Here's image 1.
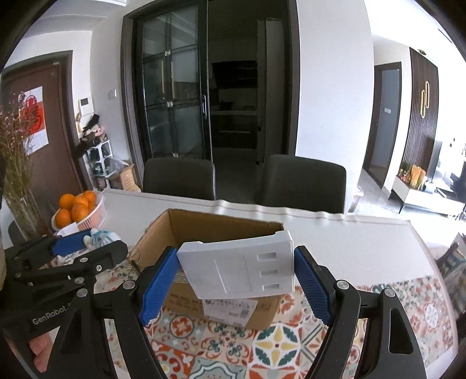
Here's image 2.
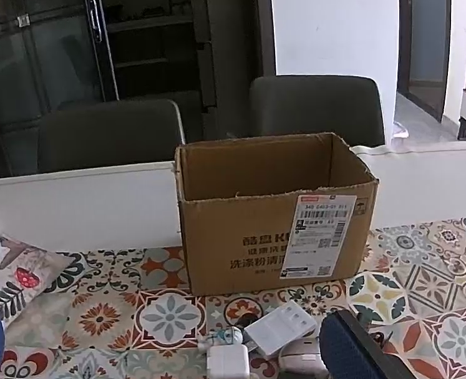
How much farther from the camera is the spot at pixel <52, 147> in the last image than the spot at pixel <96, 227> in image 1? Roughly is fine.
37 cm

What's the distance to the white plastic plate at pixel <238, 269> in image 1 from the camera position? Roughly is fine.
~11 cm

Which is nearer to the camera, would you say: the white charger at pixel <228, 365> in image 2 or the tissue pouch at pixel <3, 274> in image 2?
The white charger

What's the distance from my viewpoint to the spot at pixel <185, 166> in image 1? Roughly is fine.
~70 cm

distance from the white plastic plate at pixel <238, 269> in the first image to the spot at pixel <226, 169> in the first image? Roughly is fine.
~254 cm

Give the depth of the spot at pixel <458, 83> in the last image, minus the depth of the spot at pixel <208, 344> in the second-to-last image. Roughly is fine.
236 cm

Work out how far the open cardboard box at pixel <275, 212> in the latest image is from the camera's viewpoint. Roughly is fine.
~43 cm

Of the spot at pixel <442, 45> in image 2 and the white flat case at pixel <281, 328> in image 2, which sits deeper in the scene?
The spot at pixel <442, 45> in image 2

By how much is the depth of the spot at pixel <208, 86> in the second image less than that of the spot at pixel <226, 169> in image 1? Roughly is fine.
74 cm

